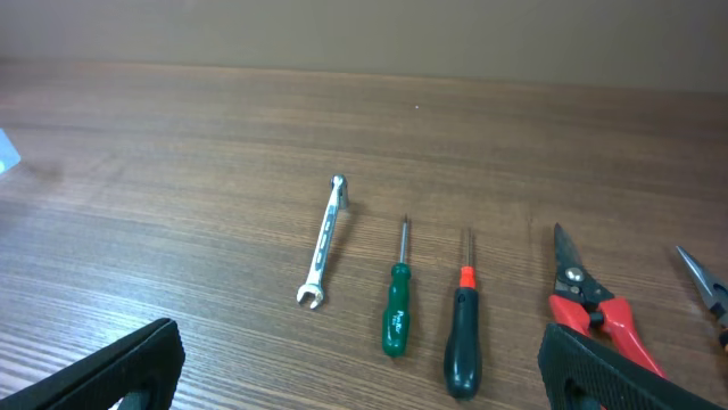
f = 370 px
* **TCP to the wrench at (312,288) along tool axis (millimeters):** 152
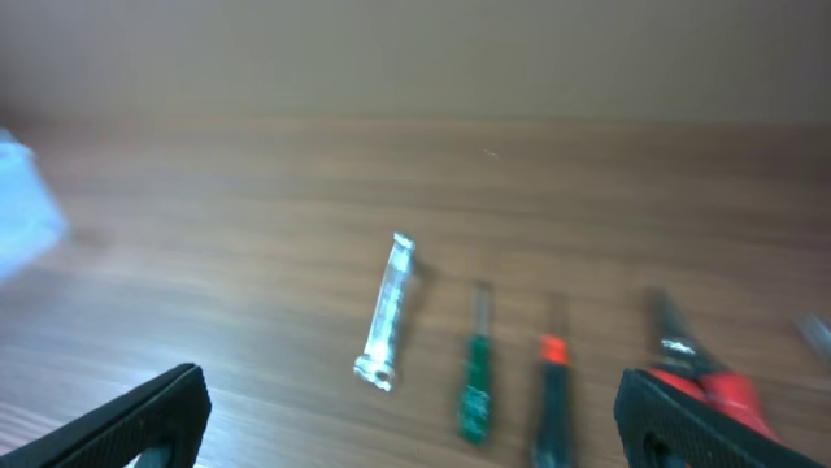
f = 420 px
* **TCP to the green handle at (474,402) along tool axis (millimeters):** 114
